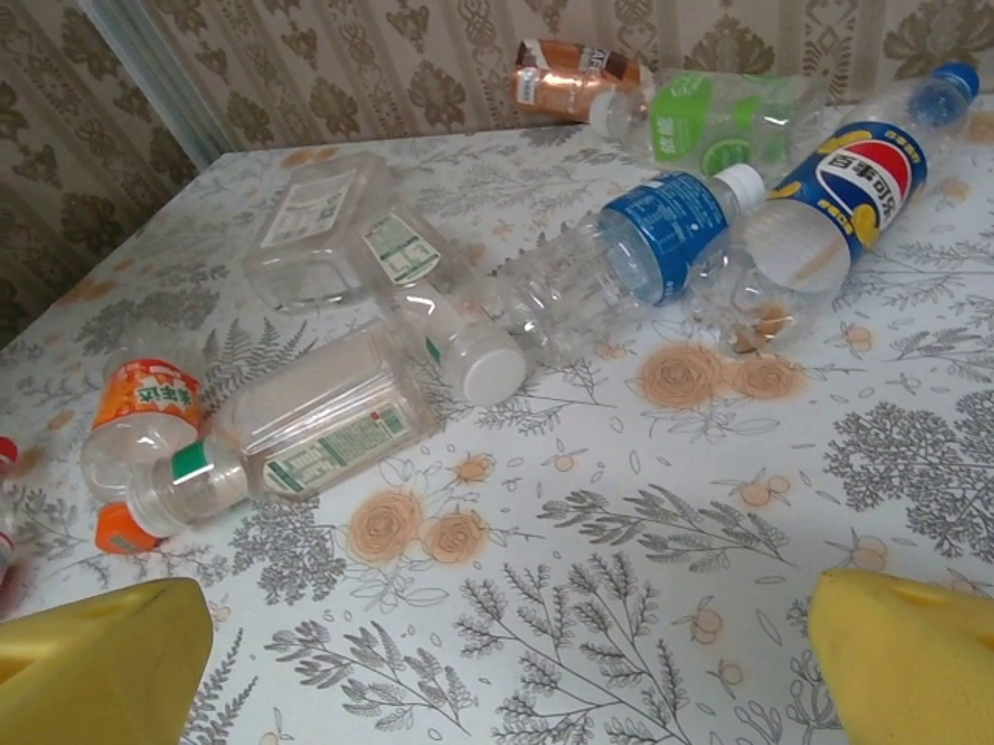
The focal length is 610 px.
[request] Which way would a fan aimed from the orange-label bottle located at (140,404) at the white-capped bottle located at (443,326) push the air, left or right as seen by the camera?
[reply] right
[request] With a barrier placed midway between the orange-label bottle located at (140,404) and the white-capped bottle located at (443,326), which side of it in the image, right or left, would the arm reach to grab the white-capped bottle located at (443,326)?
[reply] right
